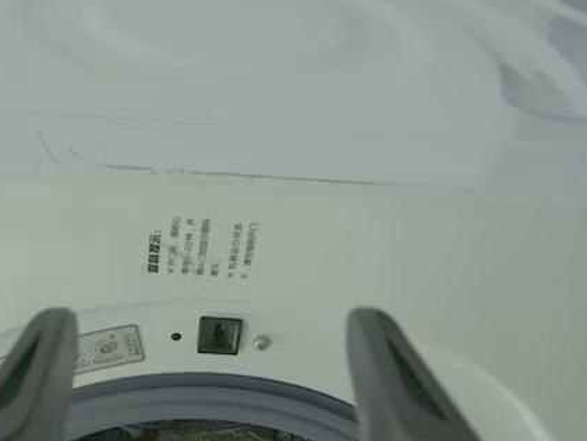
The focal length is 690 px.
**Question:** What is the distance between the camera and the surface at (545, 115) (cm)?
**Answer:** 40.8

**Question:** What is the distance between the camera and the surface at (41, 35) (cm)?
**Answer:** 40.8

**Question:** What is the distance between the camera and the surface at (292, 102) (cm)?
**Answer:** 36.7

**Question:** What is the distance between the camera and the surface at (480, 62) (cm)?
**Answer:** 49.2

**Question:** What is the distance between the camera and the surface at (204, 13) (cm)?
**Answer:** 50.8

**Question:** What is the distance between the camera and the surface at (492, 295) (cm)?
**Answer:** 33.4

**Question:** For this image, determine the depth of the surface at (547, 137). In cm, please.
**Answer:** 37.5

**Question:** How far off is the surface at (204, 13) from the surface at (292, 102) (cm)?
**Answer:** 17.9

